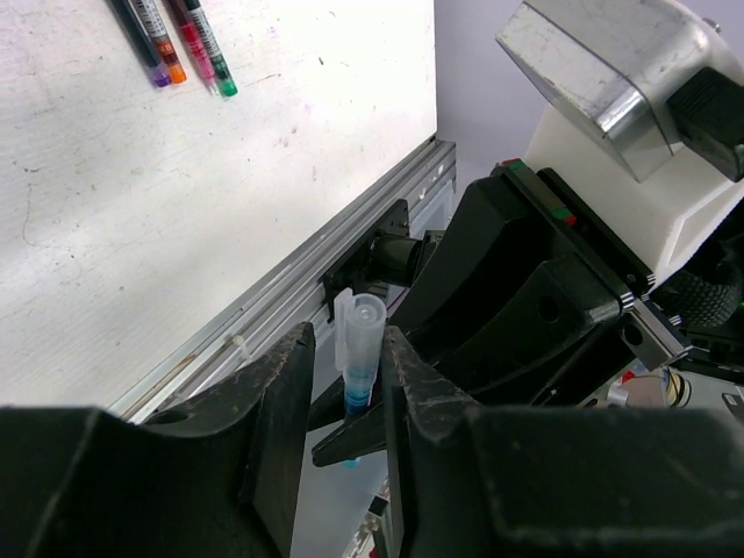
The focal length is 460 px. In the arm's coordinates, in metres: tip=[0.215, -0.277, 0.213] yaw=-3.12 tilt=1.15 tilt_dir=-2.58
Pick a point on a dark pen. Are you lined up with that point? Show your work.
Dark pen: at (144, 49)
Where the gripper would land if lowered straight down: (18, 248)
Error right in the picture ≈ 0.089 m
Error up in the picture ≈ 0.099 m
Picture right, in the arm's axes = (cos(yaw), sin(yaw)) = (cos(-3.12), sin(-3.12)) = (-1.000, -0.022)
Picture up, in the arm's axes = (-sin(yaw), cos(yaw)) = (0.022, -1.000)
Move = error right × picture right + error up × picture up = 0.089 × (-1.000, -0.022) + 0.099 × (0.022, -1.000) = (-0.087, -0.101) m
Goal = tip + move = (0.215, -0.277) + (-0.087, -0.101) = (0.128, -0.378) m
Distance to move = √((-0.087)² + (-0.101)²) = 0.133 m
Lined up (within 0.02 m)? 0.133 ≥ 0.02, so no
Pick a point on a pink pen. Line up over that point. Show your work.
Pink pen: at (200, 49)
Where the gripper would land if lowered straight down: (18, 248)
Error right in the picture ≈ 0.130 m
Error up in the picture ≈ 0.101 m
Picture right, in the arm's axes = (cos(yaw), sin(yaw)) = (cos(-3.12), sin(-3.12)) = (-1.000, -0.022)
Picture up, in the arm's axes = (-sin(yaw), cos(yaw)) = (0.022, -1.000)
Move = error right × picture right + error up × picture up = 0.130 × (-1.000, -0.022) + 0.101 × (0.022, -1.000) = (-0.128, -0.104) m
Goal = tip + move = (0.215, -0.277) + (-0.128, -0.104) = (0.087, -0.381) m
Distance to move = √((-0.128)² + (-0.104)²) = 0.165 m
Lined up before the move (within 0.02 m)? 0.165 ≥ 0.02, so no
